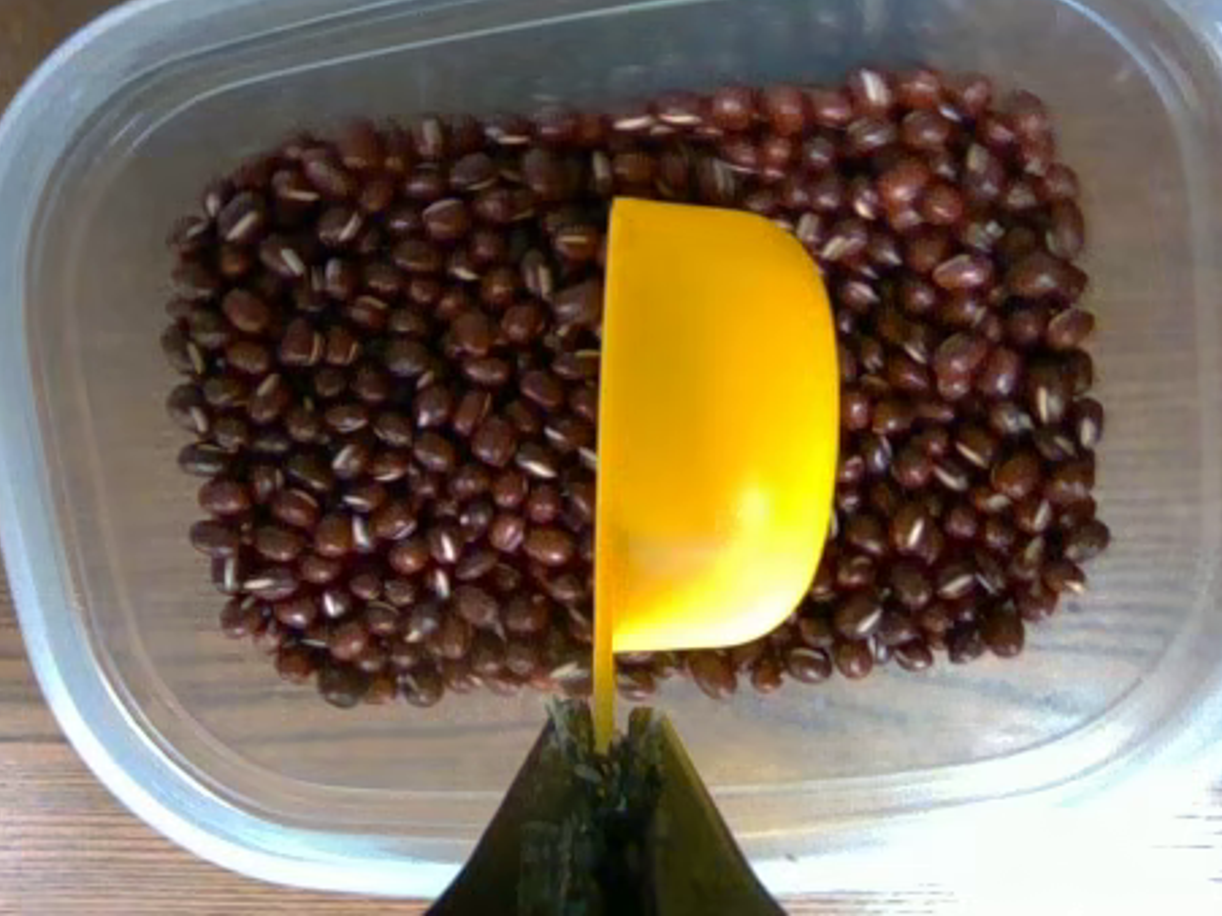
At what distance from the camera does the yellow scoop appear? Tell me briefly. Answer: Along the camera's viewing axis, the yellow scoop is 109 millimetres out.
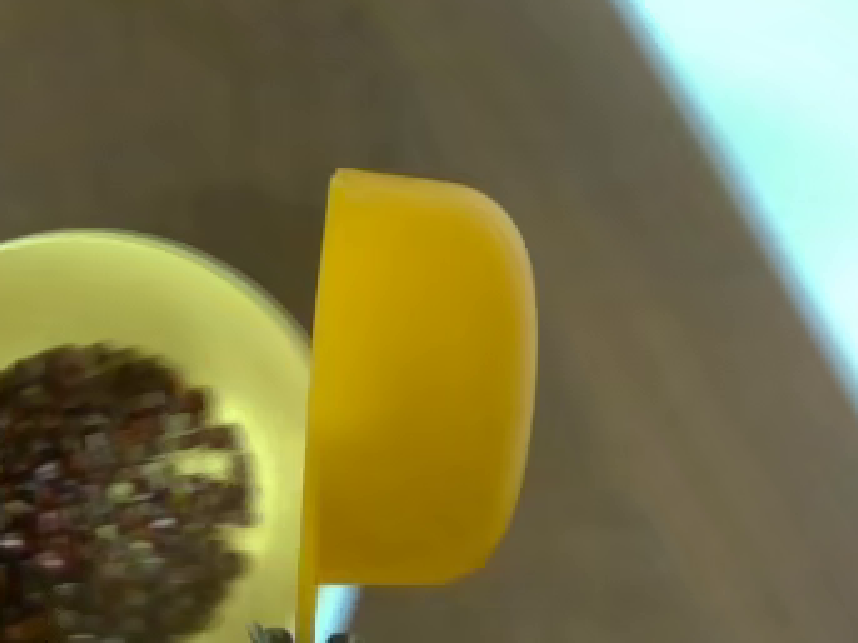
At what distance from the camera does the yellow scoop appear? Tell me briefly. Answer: Along the camera's viewing axis, the yellow scoop is 107 millimetres out.
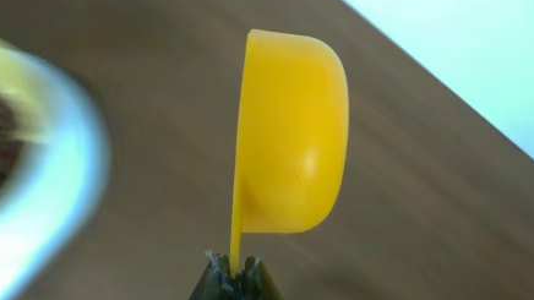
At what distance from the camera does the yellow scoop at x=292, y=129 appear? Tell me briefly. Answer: Along the camera's viewing axis, the yellow scoop at x=292, y=129 is 105 millimetres out.
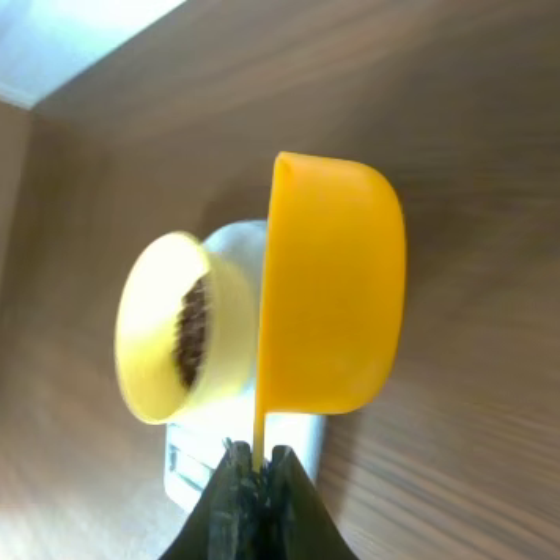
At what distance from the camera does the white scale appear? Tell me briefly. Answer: Along the camera's viewing axis, the white scale is 398 millimetres out.
